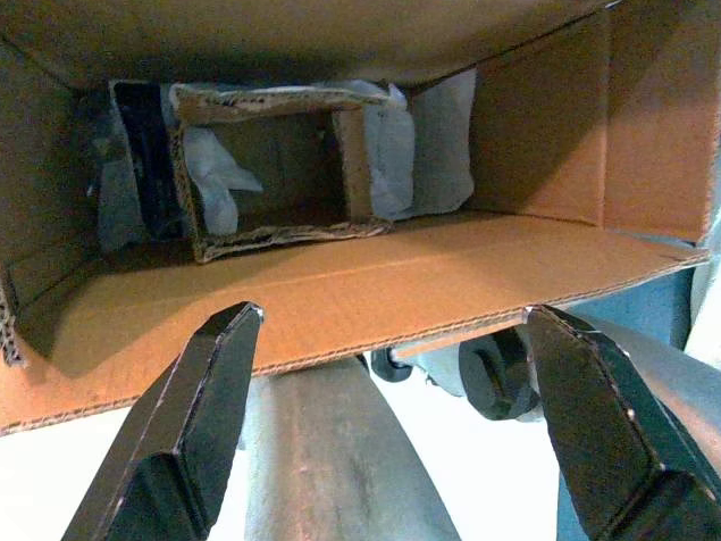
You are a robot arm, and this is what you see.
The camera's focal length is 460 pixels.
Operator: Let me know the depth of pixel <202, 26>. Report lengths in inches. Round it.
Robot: 11 inches
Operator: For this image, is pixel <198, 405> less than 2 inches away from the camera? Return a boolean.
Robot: False
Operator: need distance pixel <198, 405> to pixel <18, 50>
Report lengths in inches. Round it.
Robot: 13 inches
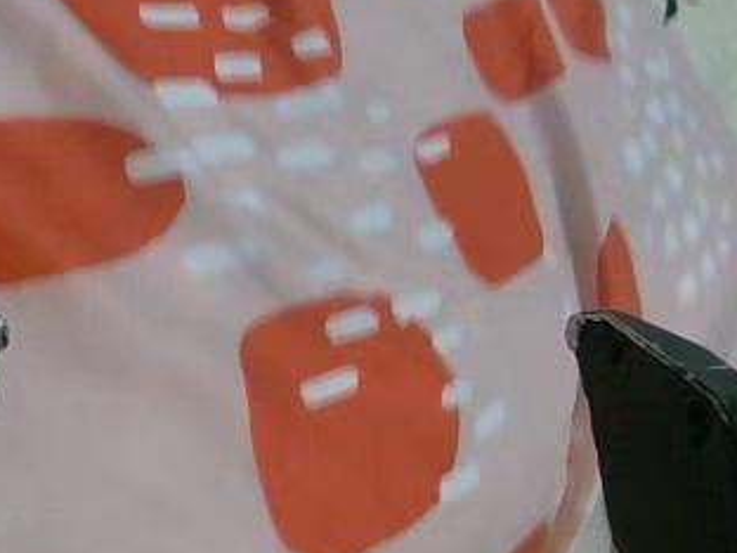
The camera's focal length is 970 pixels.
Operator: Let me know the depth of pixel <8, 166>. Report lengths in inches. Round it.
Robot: 7 inches
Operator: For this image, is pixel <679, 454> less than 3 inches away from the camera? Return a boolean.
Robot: False
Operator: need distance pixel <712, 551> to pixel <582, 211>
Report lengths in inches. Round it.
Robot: 10 inches
